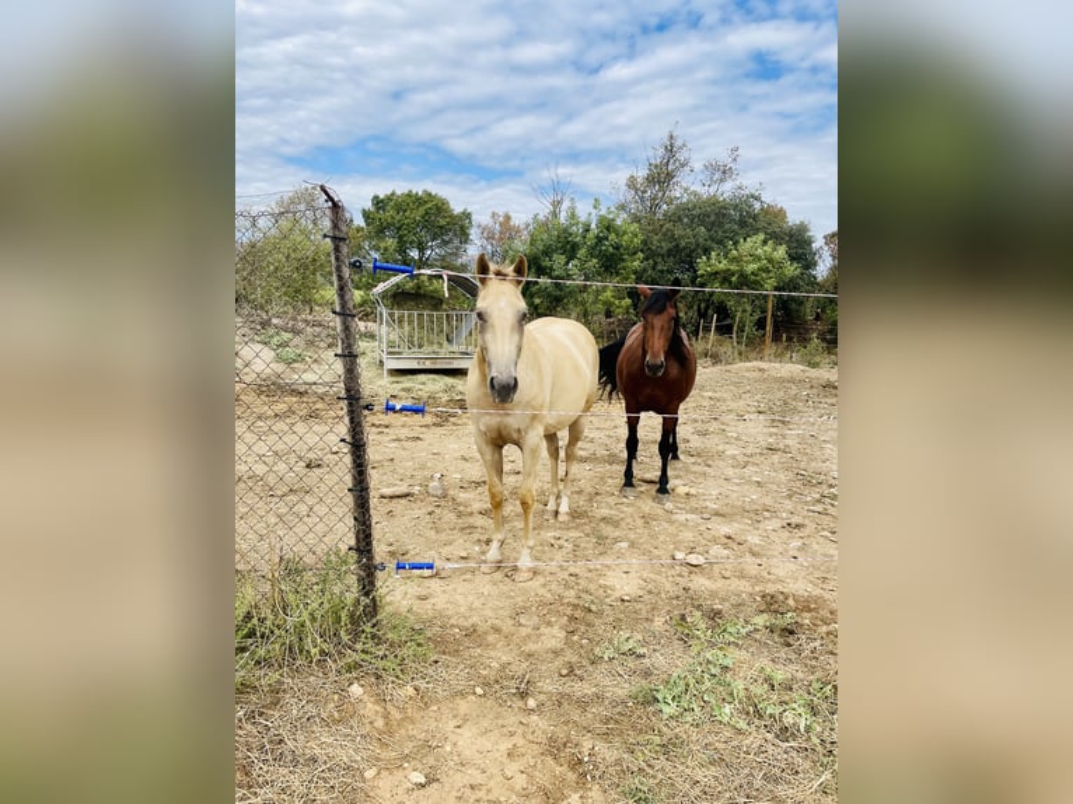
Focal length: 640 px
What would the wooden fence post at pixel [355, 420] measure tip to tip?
1.60 m
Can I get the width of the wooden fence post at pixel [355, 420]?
0.06 m
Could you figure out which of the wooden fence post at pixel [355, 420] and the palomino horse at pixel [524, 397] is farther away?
The palomino horse
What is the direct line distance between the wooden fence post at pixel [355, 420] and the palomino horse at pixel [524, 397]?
1.05 m
